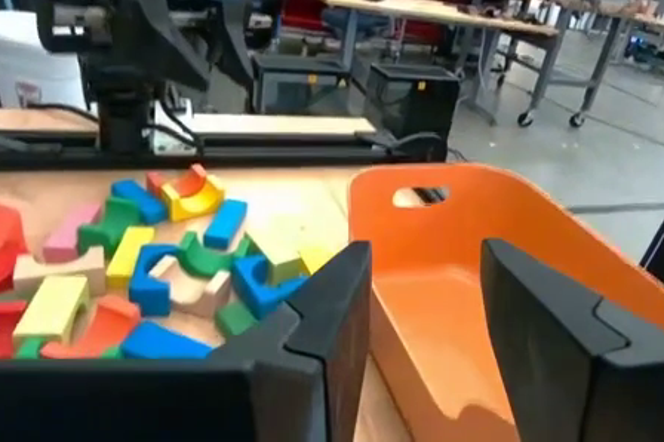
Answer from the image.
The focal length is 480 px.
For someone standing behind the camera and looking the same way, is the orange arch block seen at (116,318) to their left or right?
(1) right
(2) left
(2)
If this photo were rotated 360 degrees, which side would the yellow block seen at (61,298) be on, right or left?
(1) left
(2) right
(1)
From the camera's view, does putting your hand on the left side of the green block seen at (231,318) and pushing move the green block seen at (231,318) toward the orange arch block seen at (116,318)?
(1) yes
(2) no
(2)
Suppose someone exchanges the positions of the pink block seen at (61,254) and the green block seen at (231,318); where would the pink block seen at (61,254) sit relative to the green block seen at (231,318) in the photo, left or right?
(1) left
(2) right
(2)
